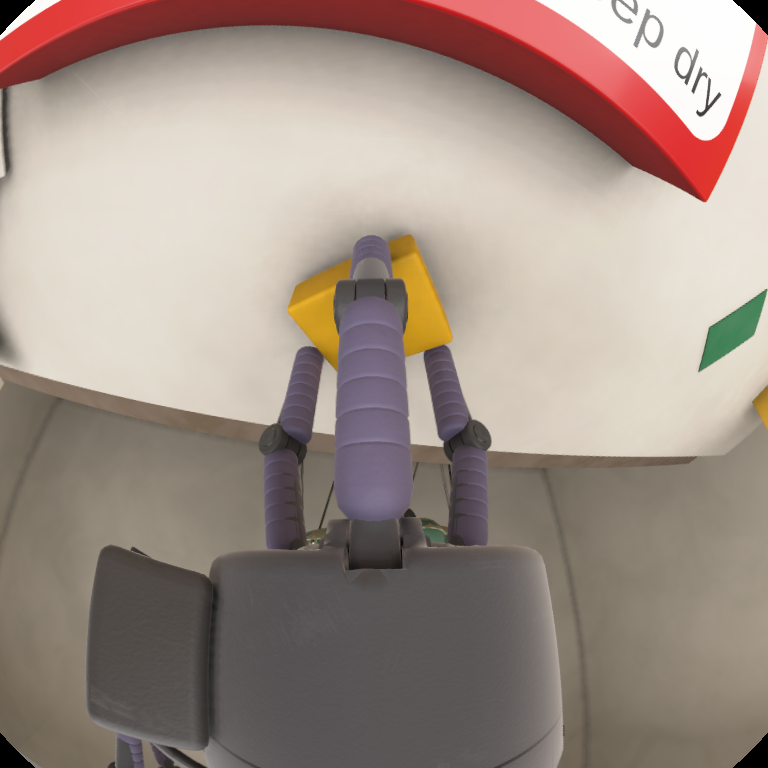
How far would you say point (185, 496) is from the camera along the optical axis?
1.336m

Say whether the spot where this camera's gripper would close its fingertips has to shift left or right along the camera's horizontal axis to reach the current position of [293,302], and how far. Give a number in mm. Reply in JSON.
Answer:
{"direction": "left", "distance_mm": 34}

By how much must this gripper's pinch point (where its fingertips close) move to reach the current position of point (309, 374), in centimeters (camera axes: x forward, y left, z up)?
(0.3, 2.8, -1.5)

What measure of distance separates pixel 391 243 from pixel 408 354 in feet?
0.172

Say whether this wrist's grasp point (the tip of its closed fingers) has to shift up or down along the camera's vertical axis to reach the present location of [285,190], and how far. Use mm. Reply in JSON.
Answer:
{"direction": "up", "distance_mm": 62}

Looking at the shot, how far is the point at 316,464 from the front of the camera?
1.701 m

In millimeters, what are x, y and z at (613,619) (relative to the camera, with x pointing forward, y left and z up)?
(1094, -1336, -1371)

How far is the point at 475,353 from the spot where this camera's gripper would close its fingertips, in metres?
0.080

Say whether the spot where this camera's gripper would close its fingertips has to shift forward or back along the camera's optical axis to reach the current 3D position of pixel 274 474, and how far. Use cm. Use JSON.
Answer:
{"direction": "back", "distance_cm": 2.7}

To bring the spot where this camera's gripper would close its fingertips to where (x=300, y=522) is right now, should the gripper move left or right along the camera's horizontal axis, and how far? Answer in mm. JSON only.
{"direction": "left", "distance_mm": 23}

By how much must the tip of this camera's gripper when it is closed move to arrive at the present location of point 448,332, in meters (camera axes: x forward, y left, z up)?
(0.007, -0.034, 0.004)

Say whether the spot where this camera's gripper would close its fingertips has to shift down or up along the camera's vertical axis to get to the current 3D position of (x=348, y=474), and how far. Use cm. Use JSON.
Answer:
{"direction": "down", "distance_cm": 3.3}

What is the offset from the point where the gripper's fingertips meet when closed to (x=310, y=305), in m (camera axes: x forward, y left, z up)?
(-0.007, 0.026, 0.014)

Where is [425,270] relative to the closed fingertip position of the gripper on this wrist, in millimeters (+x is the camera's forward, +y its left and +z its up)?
(-15, -21, 25)

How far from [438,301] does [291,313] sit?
0.063 metres

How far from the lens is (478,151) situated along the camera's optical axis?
98 millimetres

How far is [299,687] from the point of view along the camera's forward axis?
26mm

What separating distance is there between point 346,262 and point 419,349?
0.171 feet

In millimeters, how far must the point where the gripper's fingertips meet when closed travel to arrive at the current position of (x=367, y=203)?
59

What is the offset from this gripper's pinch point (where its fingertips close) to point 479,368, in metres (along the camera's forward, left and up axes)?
(0.063, -0.066, -0.009)
